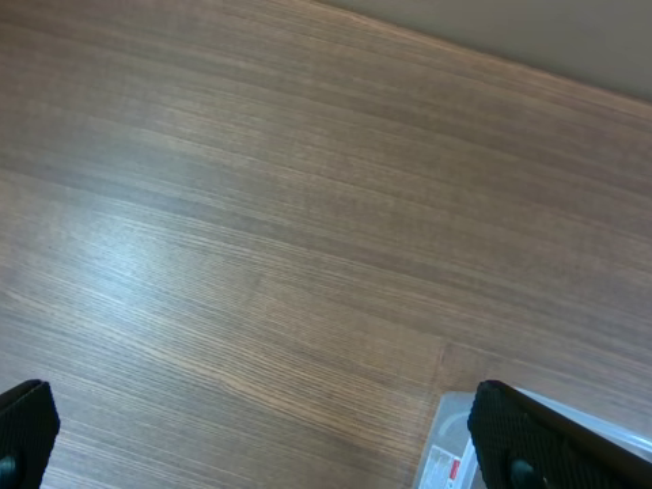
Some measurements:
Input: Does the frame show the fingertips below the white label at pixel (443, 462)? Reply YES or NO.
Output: NO
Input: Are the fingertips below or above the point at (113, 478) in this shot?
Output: above
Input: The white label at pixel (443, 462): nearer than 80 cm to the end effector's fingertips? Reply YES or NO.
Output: YES
